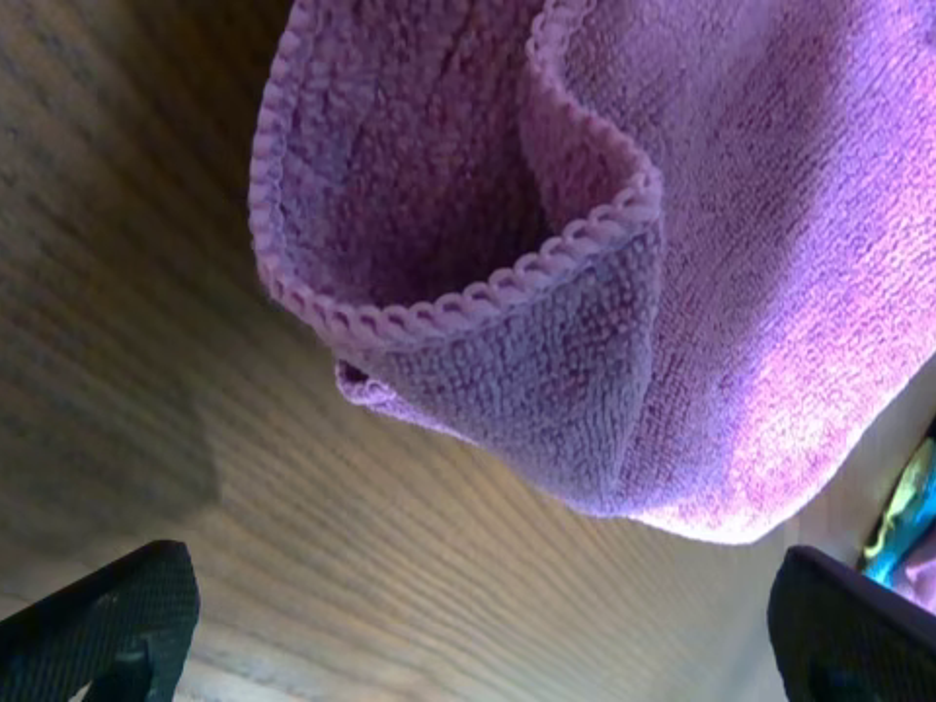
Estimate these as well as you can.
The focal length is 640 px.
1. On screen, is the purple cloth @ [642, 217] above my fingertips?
yes
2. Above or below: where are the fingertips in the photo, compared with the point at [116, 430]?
below
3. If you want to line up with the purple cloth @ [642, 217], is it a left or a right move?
right
